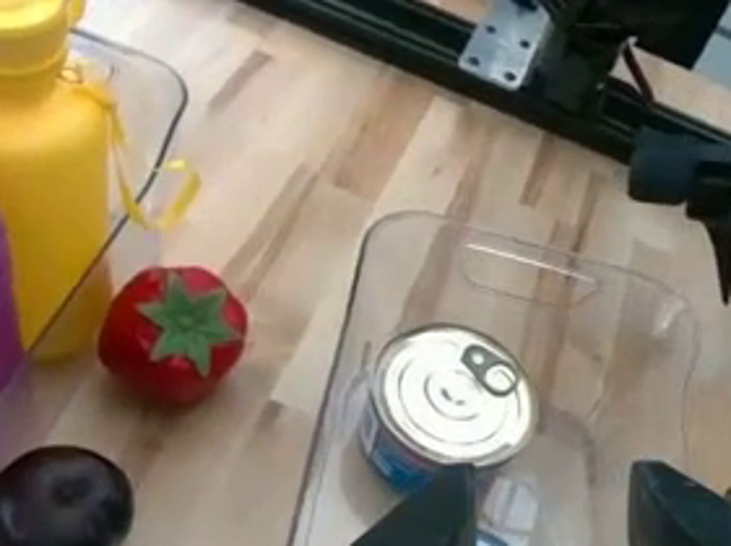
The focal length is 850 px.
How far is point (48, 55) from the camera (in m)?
0.307
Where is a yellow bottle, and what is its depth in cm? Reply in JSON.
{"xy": [27, 118], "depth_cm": 31.5}
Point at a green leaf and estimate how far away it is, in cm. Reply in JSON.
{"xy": [183, 310], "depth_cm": 38.5}
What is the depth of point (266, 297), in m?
0.480
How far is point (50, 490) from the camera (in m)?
0.327
